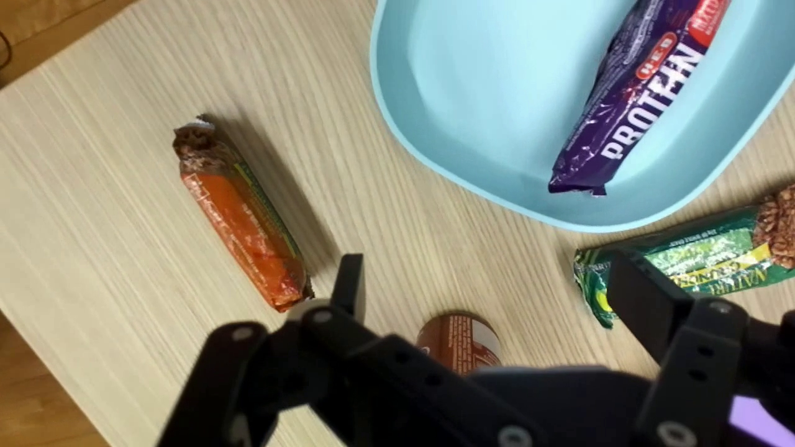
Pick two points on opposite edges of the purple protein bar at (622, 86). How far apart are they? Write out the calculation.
Actual size ≈ 3.6 cm
Endpoints: (597, 73), (665, 110)
Size in pixels = √((665 − 597)² + (110 − 73)²) = 77 px
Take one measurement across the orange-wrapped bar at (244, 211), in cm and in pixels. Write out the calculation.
Actual size ≈ 3.6 cm
Endpoints: (215, 231), (266, 197)
Size in pixels = √((266 − 215)² + (231 − 197)²) = 61 px
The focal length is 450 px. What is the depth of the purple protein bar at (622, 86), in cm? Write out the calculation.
Distance = focal length × actual size / size in pixels = 450 × 3.6 / 77 = 21.0 cm
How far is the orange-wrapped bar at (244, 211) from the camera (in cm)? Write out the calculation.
Distance = focal length × actual size / size in pixels = 450 × 3.6 / 61 = 26.6 cm
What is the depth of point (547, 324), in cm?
29.5
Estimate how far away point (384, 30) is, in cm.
22.2
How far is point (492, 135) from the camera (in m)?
0.26
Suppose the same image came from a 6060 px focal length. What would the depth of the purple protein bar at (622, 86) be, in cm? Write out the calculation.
Distance = focal length × actual size / size in pixels = 6060 × 3.6 / 77 = 283.3 cm
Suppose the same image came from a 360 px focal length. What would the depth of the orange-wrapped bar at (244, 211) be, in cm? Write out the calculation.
Distance = focal length × actual size / size in pixels = 360 × 3.6 / 61 = 21.2 cm
